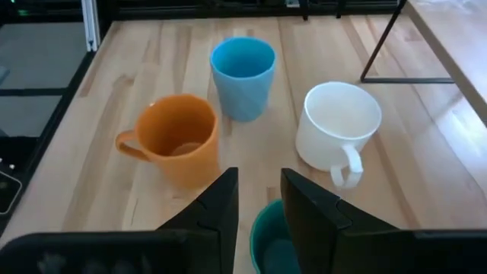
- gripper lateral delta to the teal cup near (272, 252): right 23 millimeters
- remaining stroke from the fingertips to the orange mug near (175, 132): 197 millimeters
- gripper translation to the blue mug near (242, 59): left 11 millimeters, up 35 millimeters, forward 285 millimeters
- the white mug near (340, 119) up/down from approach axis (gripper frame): down 35 millimeters
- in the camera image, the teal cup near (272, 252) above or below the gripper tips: below
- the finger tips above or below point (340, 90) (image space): below
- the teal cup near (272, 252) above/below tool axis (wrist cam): down 159 millimeters
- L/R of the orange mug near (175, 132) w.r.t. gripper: left
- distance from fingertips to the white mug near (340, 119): 245 millimeters
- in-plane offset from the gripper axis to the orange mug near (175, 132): left 95 millimeters, down 49 millimeters
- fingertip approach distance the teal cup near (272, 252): 114 millimeters
